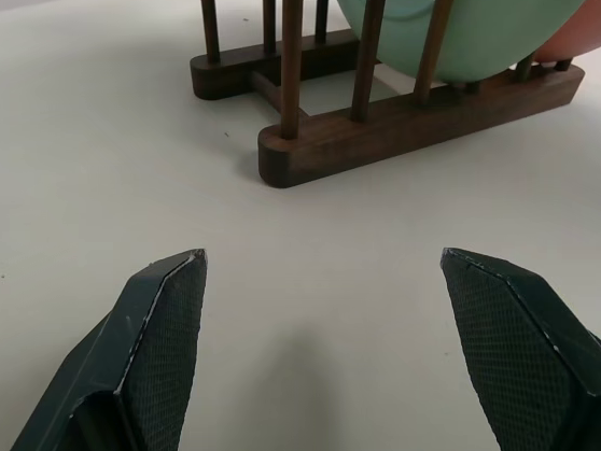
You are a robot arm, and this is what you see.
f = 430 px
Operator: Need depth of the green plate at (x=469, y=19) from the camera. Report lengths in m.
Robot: 0.182 meters
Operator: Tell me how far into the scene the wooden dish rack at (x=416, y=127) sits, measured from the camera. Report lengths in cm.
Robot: 20.8 centimeters
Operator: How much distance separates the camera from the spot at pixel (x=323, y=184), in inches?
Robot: 7.7 inches
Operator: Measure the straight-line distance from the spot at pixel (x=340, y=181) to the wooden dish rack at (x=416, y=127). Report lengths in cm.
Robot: 4.8 centimeters
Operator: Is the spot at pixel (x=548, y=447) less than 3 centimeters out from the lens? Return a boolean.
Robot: false
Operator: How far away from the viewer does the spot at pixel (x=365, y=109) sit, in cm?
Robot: 19.4 centimeters
